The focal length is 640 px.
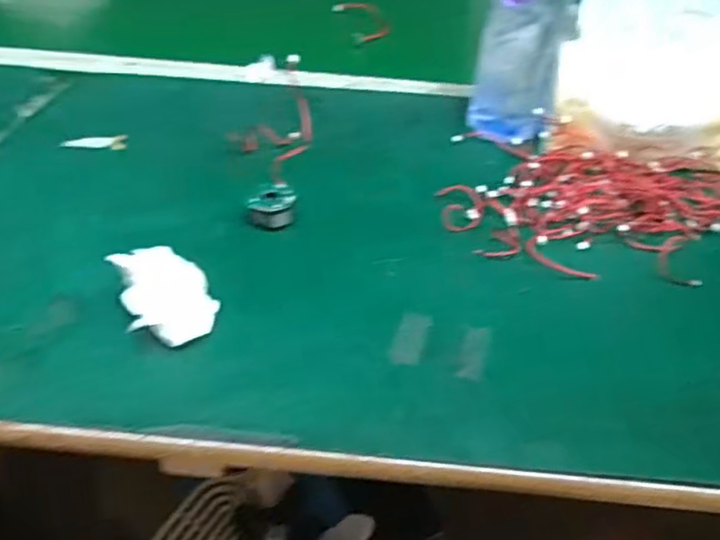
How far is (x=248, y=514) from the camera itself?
613 millimetres

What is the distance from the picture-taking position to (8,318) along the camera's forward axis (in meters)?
0.400

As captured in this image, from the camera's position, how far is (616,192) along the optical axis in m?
0.473

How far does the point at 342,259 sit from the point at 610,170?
0.782ft

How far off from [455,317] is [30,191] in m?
0.333

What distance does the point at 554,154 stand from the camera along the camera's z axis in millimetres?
495

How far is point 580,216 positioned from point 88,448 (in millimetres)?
340

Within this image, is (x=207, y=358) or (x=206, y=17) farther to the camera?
(x=206, y=17)

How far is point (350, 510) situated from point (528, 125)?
0.399 metres

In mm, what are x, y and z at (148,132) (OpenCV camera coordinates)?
(-177, -117, 560)

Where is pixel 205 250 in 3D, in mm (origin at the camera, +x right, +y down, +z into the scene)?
(-102, -13, 439)

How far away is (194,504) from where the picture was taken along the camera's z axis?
622 millimetres

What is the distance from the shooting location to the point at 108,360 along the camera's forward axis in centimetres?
37.2

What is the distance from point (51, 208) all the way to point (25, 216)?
1.7 cm

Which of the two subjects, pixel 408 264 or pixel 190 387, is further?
pixel 408 264

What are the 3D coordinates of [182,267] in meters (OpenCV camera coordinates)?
(-0.103, -0.002, 0.389)

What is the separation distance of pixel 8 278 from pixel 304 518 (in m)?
0.345

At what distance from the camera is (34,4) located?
94.1 cm

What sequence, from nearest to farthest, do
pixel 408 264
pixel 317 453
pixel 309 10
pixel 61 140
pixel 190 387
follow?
pixel 317 453
pixel 190 387
pixel 408 264
pixel 61 140
pixel 309 10

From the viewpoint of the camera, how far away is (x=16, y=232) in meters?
0.462

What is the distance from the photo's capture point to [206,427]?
0.338 m

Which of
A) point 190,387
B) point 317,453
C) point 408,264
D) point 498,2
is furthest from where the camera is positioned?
point 498,2

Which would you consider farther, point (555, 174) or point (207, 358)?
point (555, 174)
